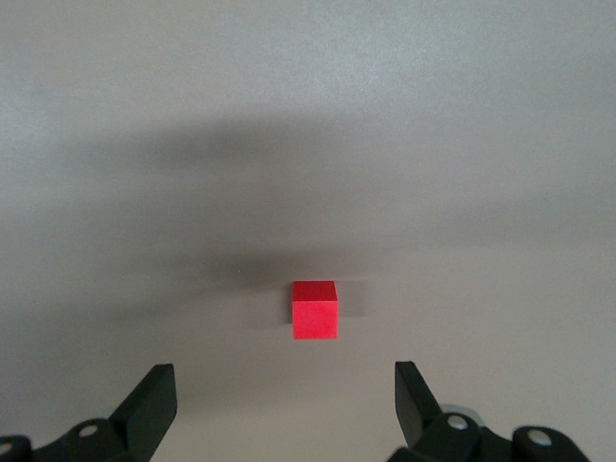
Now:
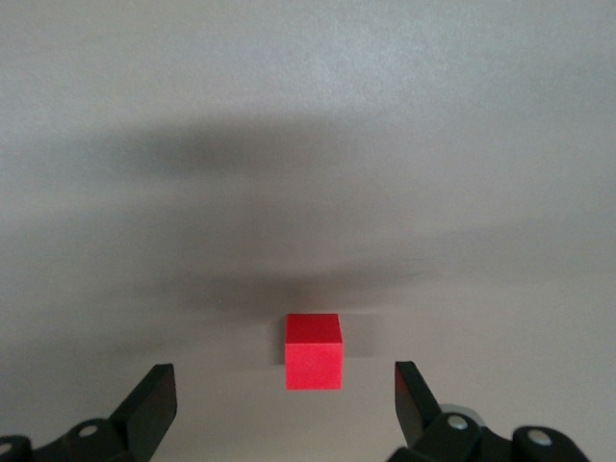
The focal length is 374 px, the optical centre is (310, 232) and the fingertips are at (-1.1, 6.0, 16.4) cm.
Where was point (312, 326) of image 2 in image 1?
[312, 291]
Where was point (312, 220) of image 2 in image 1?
[311, 204]
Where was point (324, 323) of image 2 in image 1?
[322, 288]
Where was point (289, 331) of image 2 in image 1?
[293, 295]
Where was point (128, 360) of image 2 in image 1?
[145, 321]
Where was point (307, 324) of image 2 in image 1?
[308, 290]
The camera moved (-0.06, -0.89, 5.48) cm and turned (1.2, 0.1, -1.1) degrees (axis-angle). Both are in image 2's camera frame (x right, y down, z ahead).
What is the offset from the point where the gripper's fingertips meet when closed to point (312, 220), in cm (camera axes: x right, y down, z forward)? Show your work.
Match in image 1: (311, 204)
Lens distortion: small
Without the rotation = (311, 204) rotated by (-1.2, -0.1, 1.1) degrees = (311, 212)
Disparity in y = 212 − 220 = -8 px, too small to triangulate
Depth ≈ 23.5 cm
Right of the camera = (x − centre x) × depth ÷ focal length = (312 − 310) × 23.5 ÷ 374 = 0.1 cm
Down from the camera = (y − centre y) × depth ÷ focal length = (220 − 232) × 23.5 ÷ 374 = -0.8 cm
Offset = (right, down, depth) − fingertips = (0.1, -0.8, 23.5) − (-1.1, 6.0, 16.4) = (1.2, -6.8, 7.1) cm
Would closing now pinch that exact spot? no
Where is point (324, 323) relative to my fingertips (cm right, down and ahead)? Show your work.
Match in image 1: (322, 288)
Lens distortion: small
Without the rotation = (322, 288) rotated by (-1.2, -0.1, 1.1) degrees = (320, 296)
Disparity in y = 296 − 323 = -27 px
Pixels from centre = 296 − 232 = 64 px
Depth = (focal length × move down − pixels from centre × move ahead) ÷ disparity = (374 × (-0.89) − 64 × 5.48) ÷ (-27) = (-332.86 − 350.72) ÷ (-27) = -683.58 ÷ (-27) = 25.3 cm
Right of the camera = (x − centre x) × depth ÷ focal length = (324 − 310) × 25.3 ÷ 374 = 0.9 cm
Down from the camera = (y − centre y) × depth ÷ focal length = (323 − 232) × 25.3 ÷ 374 = 6.2 cm
Offset = (right, down, depth) − fingertips = (0.9, 6.2, 25.3) − (-1.1, 6.0, 16.4) = (2.0, 0.2, 8.9) cm
Would closing now pinch that exact spot? no
